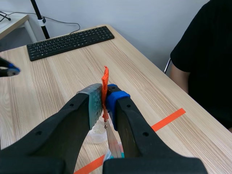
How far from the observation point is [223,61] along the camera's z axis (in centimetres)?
44.5

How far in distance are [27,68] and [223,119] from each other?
827 millimetres

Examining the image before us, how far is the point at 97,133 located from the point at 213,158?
1.095 feet

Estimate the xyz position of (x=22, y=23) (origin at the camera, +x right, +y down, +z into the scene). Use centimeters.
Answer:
(-61.3, -40.4, 89.1)

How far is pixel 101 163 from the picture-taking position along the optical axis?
0.38m

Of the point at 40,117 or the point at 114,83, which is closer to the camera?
the point at 40,117

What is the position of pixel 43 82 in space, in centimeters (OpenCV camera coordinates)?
(-29.7, -1.4, 55.5)

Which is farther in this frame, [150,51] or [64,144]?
[150,51]

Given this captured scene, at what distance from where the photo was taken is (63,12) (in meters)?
0.85

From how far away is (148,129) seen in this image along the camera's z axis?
0.07 metres

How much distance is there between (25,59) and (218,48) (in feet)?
2.51

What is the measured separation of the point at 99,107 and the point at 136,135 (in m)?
0.06

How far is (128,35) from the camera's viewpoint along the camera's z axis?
2.911 ft

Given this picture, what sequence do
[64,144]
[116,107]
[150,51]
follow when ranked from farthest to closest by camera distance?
[150,51] > [116,107] > [64,144]

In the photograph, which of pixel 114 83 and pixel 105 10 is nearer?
pixel 114 83

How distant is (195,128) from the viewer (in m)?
0.45

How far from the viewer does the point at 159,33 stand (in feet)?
2.77

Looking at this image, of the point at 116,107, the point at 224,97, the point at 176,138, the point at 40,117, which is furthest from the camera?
the point at 224,97

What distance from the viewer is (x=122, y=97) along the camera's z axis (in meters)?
0.10

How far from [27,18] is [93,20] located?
459 millimetres

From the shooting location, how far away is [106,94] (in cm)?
12.5

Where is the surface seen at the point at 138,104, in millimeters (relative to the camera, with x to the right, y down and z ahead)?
(72, 64, 500)

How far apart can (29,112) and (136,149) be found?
51.5 centimetres
